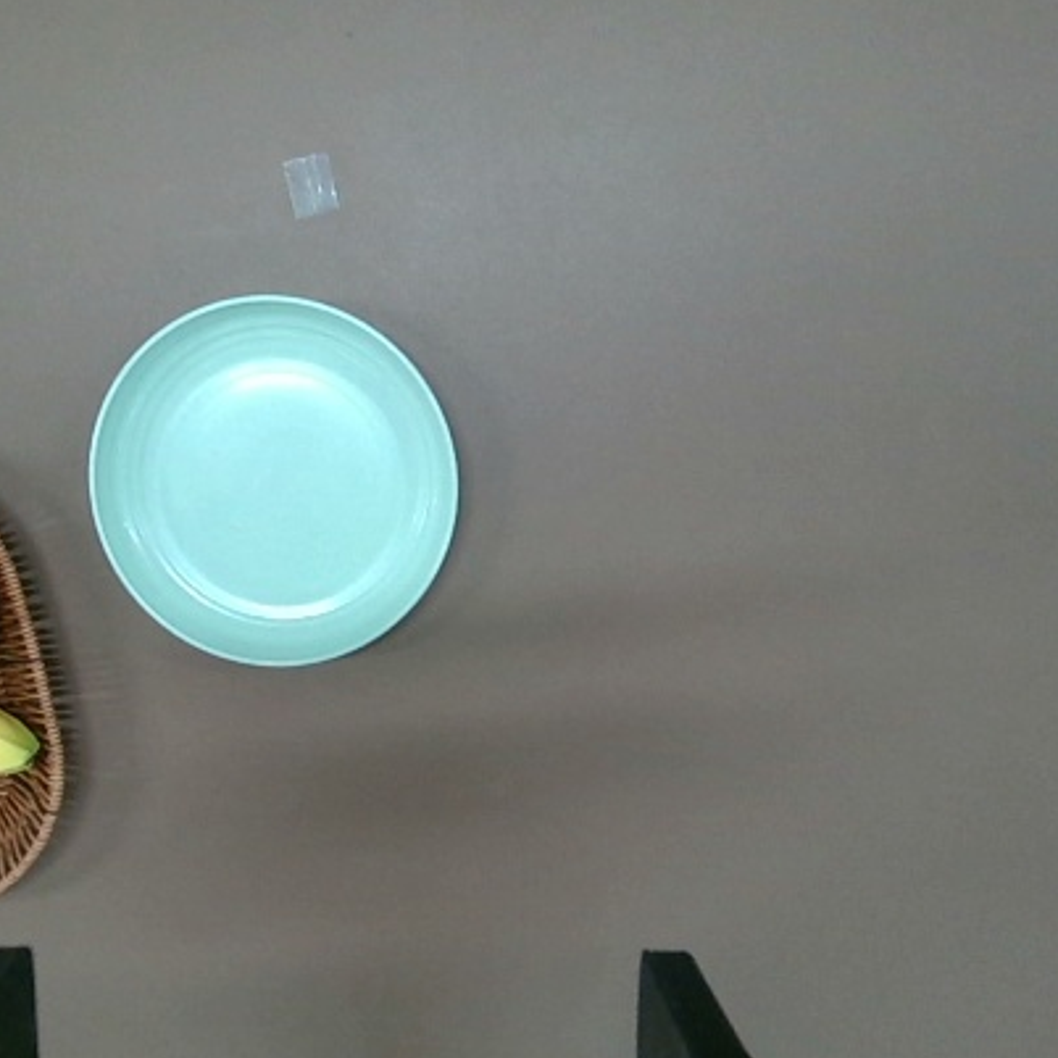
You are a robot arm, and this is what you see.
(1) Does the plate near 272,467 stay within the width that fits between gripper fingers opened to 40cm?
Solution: yep
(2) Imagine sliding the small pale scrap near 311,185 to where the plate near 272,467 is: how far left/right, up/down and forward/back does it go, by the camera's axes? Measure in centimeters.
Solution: 2.4cm left, 14.5cm down, 2.5cm forward
